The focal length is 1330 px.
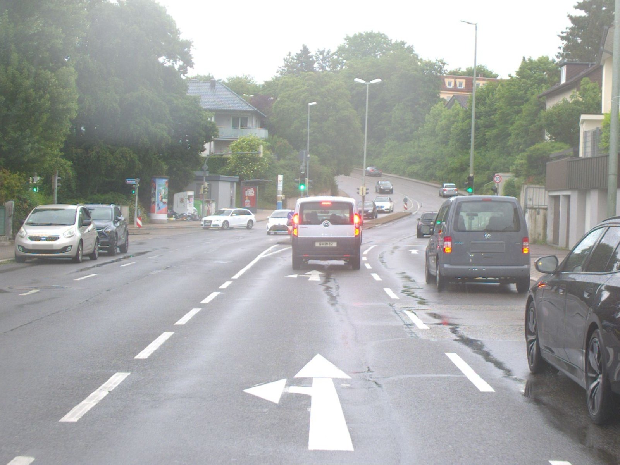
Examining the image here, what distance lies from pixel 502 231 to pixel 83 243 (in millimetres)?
15215

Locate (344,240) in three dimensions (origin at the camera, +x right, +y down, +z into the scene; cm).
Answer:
(86, 21, 3299)

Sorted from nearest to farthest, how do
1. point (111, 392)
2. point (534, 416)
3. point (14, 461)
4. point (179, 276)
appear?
point (14, 461)
point (534, 416)
point (111, 392)
point (179, 276)

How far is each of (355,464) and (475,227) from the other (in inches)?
653

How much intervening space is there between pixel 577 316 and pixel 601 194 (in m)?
42.4

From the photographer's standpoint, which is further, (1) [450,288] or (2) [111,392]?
(1) [450,288]

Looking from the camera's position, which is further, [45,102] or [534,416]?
[45,102]

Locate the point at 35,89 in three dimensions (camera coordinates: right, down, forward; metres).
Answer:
(-9.59, -4.96, 46.43)

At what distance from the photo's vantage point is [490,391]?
11363 mm

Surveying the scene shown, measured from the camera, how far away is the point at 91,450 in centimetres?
844

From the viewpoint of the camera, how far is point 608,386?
328 inches

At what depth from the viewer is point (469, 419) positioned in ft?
32.1

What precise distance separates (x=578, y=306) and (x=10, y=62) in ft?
134

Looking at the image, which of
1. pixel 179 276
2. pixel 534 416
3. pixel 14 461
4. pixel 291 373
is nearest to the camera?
pixel 14 461

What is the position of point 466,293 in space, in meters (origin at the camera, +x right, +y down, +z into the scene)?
(2.88, 1.12, 24.49)

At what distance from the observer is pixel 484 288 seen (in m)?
24.5

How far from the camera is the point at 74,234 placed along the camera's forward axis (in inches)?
1412

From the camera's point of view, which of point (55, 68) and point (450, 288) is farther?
point (55, 68)

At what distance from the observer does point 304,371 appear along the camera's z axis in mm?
12452

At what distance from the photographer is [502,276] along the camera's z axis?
79.0ft

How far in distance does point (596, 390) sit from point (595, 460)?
44 centimetres

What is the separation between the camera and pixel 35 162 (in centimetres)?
4751

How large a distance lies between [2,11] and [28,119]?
4448mm
